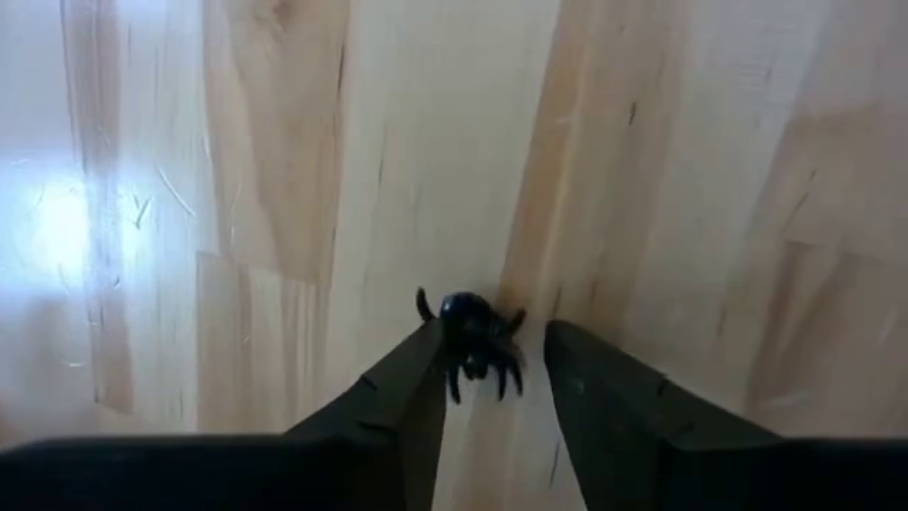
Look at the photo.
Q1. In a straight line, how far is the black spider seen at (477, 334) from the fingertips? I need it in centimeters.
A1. 0.7 centimeters

